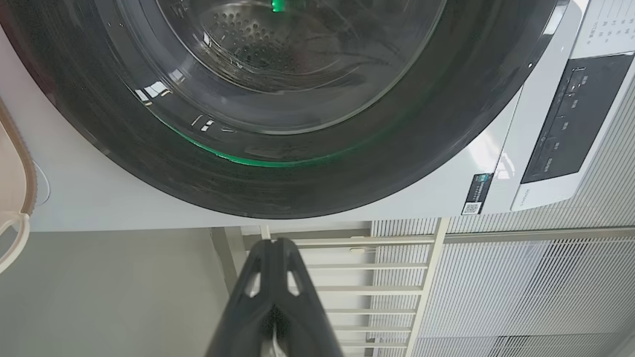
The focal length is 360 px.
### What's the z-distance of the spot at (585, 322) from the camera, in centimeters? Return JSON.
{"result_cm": 212.7}

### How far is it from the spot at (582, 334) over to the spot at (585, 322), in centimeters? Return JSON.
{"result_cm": 13.1}

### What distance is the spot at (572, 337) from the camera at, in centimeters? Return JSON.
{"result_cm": 221.9}

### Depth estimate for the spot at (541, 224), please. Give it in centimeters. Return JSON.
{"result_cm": 171.7}

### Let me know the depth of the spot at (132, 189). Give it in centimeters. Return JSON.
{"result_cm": 44.0}

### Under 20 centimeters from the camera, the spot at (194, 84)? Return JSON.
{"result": false}

